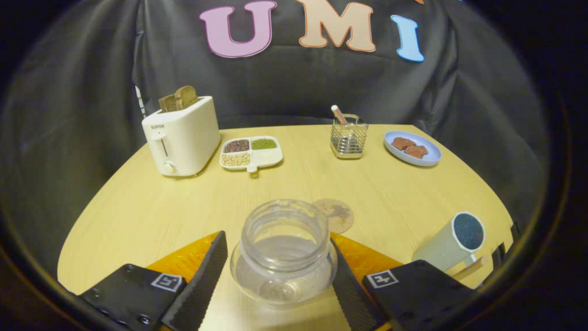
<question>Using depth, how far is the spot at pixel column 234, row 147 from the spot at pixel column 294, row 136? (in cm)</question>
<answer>Around 20 cm.</answer>
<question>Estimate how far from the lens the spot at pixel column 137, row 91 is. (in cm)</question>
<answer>Close to 53 cm.</answer>
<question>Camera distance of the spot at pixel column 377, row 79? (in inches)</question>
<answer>Its depth is about 28 in.</answer>
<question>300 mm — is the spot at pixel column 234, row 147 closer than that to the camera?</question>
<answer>No</answer>
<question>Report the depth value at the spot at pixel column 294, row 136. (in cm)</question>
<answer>Approximately 59 cm.</answer>
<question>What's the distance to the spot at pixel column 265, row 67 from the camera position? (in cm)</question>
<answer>It's about 64 cm away.</answer>
